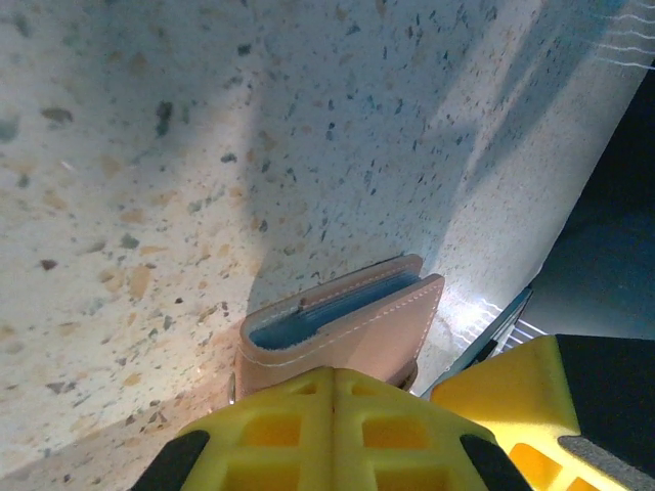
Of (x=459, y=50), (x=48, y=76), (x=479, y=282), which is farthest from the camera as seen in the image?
(x=479, y=282)

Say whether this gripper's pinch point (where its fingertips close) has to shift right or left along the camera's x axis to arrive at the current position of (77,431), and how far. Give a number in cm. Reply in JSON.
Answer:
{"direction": "left", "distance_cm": 4.2}

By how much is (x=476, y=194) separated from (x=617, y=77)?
0.899 ft

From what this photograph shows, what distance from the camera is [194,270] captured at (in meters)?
0.068

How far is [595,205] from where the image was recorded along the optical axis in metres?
0.609

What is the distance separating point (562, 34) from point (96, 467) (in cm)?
21.2

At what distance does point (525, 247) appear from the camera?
1.216ft

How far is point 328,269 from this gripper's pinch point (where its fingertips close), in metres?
0.030

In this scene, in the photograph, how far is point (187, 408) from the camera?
0.084 meters

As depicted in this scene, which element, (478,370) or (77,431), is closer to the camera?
(77,431)

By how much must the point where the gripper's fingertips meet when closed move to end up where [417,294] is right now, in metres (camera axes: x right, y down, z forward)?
(0.025, -0.020, 0.024)

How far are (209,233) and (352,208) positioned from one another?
0.042 m

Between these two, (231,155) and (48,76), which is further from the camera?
(231,155)

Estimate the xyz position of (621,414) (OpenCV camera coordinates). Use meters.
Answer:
(0.068, 0.039, 0.091)

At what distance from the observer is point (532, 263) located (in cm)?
48.5

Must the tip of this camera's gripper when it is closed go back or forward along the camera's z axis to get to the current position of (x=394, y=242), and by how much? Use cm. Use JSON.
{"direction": "forward", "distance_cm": 3.5}

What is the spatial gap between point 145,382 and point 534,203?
0.304 meters

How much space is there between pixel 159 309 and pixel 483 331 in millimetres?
411

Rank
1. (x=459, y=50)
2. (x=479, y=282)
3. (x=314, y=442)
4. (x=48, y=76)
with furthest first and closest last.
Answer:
(x=479, y=282)
(x=459, y=50)
(x=314, y=442)
(x=48, y=76)

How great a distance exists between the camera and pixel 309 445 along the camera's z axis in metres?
0.061

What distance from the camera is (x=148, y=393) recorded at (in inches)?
2.85

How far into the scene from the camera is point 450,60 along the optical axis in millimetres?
103

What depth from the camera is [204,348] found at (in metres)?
0.079

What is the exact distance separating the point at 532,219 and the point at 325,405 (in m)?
0.312

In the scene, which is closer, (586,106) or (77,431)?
(77,431)

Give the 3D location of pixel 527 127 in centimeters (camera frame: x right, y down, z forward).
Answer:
(9.5, -5.6, 18.8)

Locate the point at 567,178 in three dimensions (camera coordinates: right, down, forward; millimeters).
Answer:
(231, -64, 380)
